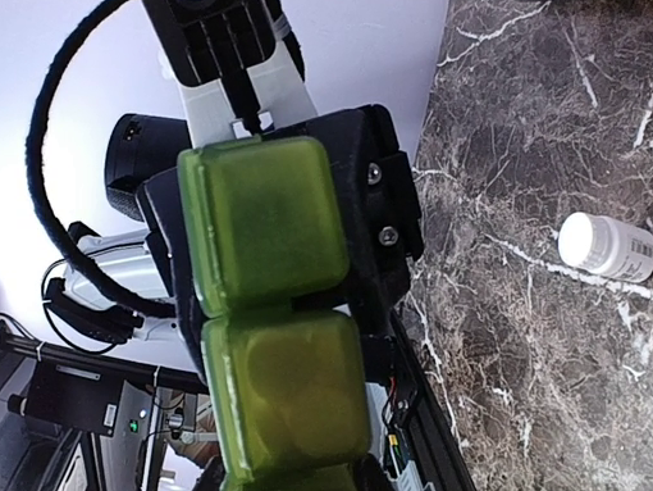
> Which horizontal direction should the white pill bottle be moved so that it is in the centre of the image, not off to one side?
left
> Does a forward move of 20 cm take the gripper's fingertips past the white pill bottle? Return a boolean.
true
